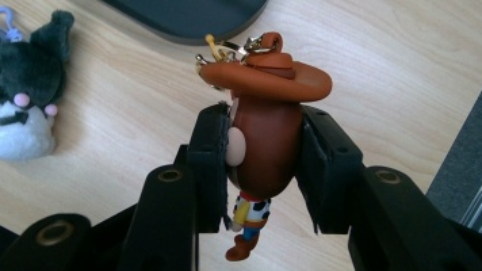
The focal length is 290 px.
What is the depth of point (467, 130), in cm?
92.3
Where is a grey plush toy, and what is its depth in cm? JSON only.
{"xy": [15, 69], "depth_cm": 23.2}
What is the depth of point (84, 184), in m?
0.279
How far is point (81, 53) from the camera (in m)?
0.278
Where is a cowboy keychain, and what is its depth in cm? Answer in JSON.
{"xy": [272, 81], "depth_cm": 7.5}
